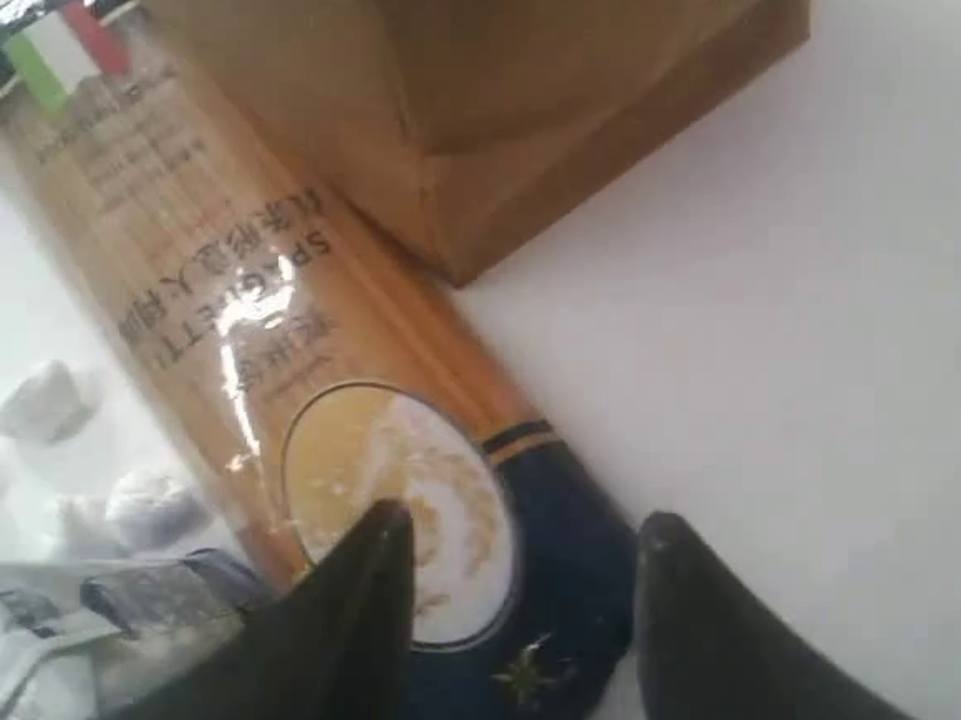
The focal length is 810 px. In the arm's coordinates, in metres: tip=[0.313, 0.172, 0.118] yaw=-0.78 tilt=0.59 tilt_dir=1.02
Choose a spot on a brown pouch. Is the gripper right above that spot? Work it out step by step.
Brown pouch: at (466, 113)
Spot straight below the gripper: (570, 554)
Offset right in the image ≈ -0.019 m
Offset up in the image ≈ 0.093 m
Image right, in the arm's axes = (cos(yaw), sin(yaw)) = (cos(-0.78), sin(-0.78)) = (0.711, -0.703)
Image up, in the arm's axes = (-sin(yaw), cos(yaw)) = (0.703, 0.711)
Move = offset right × image right + offset up × image up = -0.019 × (0.711, -0.703) + 0.093 × (0.703, 0.711) = (0.052, 0.079) m
Target = tip + move = (0.313, 0.172) + (0.052, 0.079) = (0.365, 0.251) m
Distance to move = √(0.052² + 0.079²) = 0.095 m
Lined up (within 0.02 m)? 0.095 ≥ 0.02, so no
